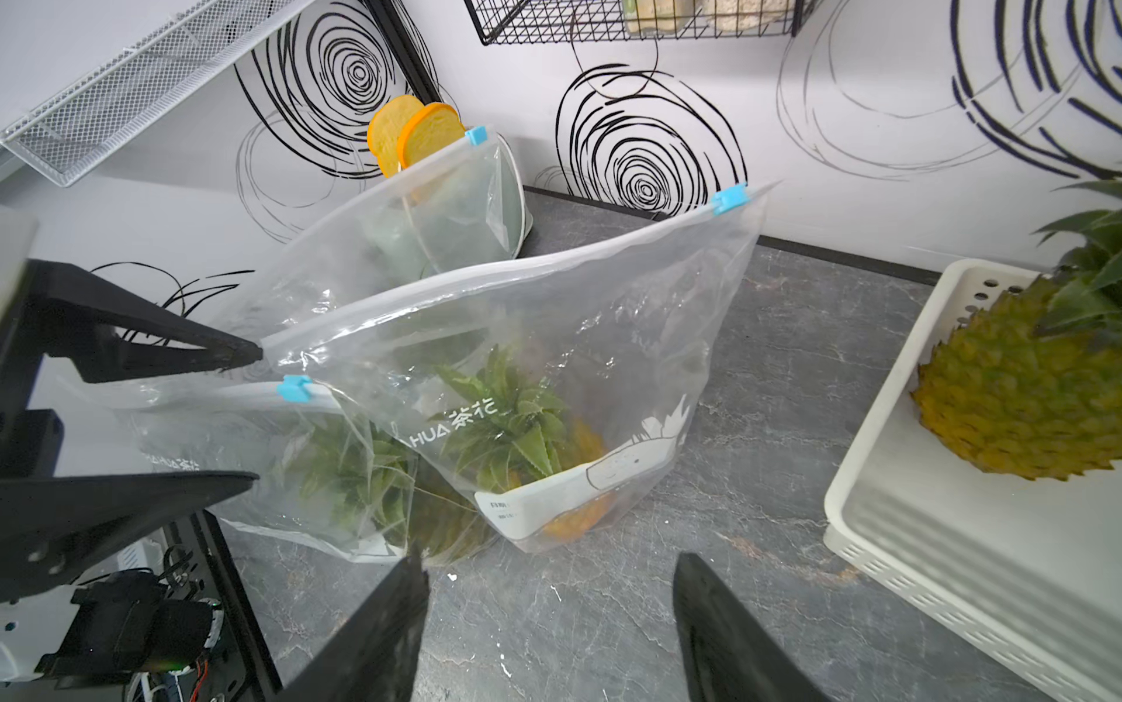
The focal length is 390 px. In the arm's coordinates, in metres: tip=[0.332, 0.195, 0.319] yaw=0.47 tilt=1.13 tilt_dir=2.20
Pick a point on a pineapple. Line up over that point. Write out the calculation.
Pineapple: pixel (1011, 357)
Where the gripper would land: (673, 639)
Error right in the picture ≈ 0.246 m
Error up in the picture ≈ 0.132 m
Picture right, in the arm's axes = (cos(yaw), sin(yaw)) = (cos(0.47), sin(0.47)) = (0.892, 0.453)
Picture up, in the arm's axes = (-sin(yaw), cos(yaw)) = (-0.453, 0.892)
Move = error right * picture right + error up * picture up = 0.246 * (0.892, 0.453) + 0.132 * (-0.453, 0.892) = (0.160, 0.229) m
New position = tip + move = (0.332, 0.195) + (0.160, 0.229) = (0.492, 0.424) m
Distance to move = sqrt(0.160^2 + 0.229^2) = 0.279 m
Lined up before moving (within 0.02 m)? 0.279 >= 0.02, so no
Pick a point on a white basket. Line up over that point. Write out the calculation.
White basket: pixel (999, 551)
Where the gripper would land: (673, 639)
Error right in the picture ≈ 0.244 m
Error up in the picture ≈ 0.048 m
Picture right, in the arm's axes = (cos(yaw), sin(yaw)) = (cos(0.47), sin(0.47)) = (0.892, 0.453)
Picture up, in the arm's axes = (-sin(yaw), cos(yaw)) = (-0.453, 0.892)
Move = error right * picture right + error up * picture up = 0.244 * (0.892, 0.453) + 0.048 * (-0.453, 0.892) = (0.196, 0.153) m
New position = tip + move = (0.332, 0.195) + (0.196, 0.153) = (0.528, 0.348) m
Distance to move = sqrt(0.196^2 + 0.153^2) = 0.249 m
Lined up before moving (within 0.02 m)? 0.249 >= 0.02, so no
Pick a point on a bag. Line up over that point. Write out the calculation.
Bag: pixel (532, 369)
Where the gripper would land: (673, 639)
Error right in the picture ≈ -0.036 m
Error up in the picture ≈ 0.107 m
Picture right, in the arm's axes = (cos(yaw), sin(yaw)) = (cos(0.47), sin(0.47)) = (0.892, 0.453)
Picture up, in the arm's axes = (-sin(yaw), cos(yaw)) = (-0.453, 0.892)
Move = error right * picture right + error up * picture up = -0.036 * (0.892, 0.453) + 0.107 * (-0.453, 0.892) = (-0.081, 0.079) m
New position = tip + move = (0.332, 0.195) + (-0.081, 0.079) = (0.251, 0.274) m
Distance to move = sqrt((-0.081)^2 + 0.079^2) = 0.113 m
Lined up before moving (within 0.02 m)? 0.113 >= 0.02, so no
